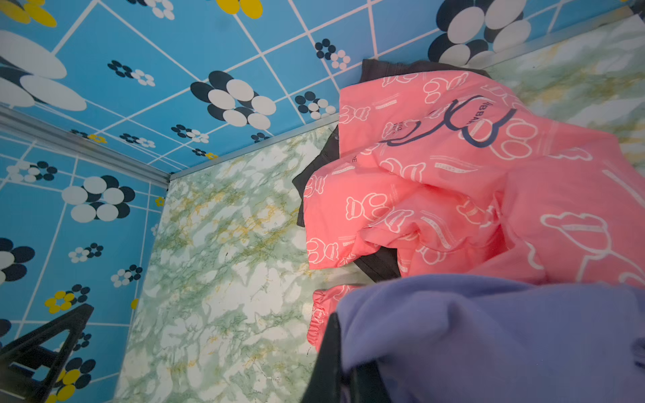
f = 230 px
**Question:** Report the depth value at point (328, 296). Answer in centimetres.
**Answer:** 36.6 cm

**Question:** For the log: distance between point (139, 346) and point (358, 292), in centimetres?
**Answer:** 76.0 cm

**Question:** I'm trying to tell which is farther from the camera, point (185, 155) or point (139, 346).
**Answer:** Point (185, 155)

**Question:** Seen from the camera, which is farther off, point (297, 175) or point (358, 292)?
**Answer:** Point (297, 175)

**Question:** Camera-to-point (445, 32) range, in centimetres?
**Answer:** 39.0 cm

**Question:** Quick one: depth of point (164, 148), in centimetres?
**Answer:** 66.4 cm

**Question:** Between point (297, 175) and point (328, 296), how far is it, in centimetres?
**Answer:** 23.7 cm

